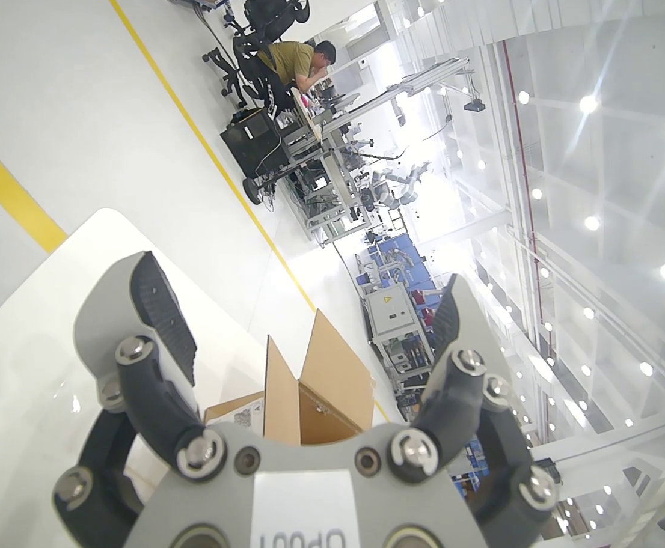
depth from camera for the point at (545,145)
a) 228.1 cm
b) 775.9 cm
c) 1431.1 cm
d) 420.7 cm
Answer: d)
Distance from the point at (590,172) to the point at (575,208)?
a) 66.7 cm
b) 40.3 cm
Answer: a)
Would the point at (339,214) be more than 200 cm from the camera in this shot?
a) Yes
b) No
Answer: a)
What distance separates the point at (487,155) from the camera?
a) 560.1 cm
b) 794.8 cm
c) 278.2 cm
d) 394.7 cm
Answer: a)
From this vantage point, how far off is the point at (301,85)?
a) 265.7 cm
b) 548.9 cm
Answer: a)
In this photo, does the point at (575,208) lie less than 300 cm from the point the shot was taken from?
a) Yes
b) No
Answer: b)
